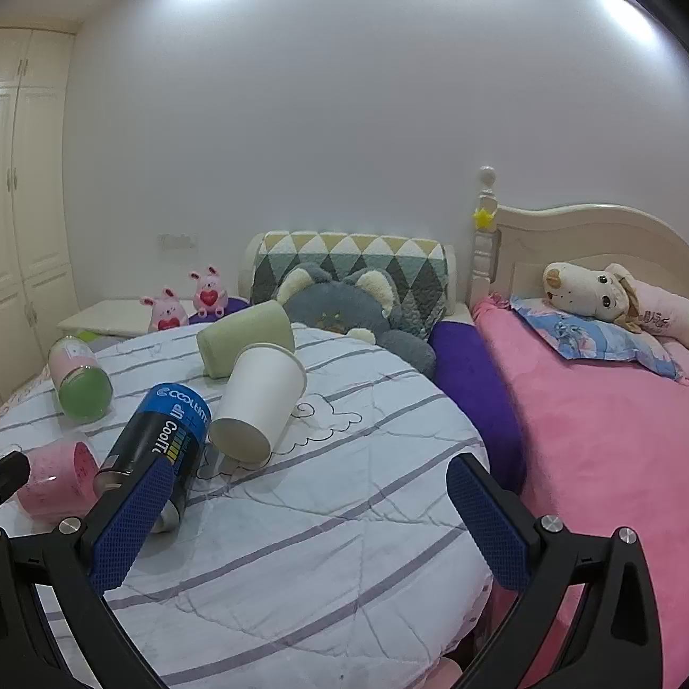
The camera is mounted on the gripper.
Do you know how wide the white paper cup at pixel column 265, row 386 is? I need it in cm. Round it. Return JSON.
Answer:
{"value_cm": 6}
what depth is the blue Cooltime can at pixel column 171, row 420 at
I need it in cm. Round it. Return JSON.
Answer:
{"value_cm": 22}
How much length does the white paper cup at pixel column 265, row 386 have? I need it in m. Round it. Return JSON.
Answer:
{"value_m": 0.10}
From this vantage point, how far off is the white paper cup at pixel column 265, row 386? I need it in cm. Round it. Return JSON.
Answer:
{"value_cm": 26}
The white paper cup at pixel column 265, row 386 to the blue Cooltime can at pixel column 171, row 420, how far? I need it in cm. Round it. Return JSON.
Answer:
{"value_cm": 8}
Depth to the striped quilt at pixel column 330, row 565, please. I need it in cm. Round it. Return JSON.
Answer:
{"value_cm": 17}
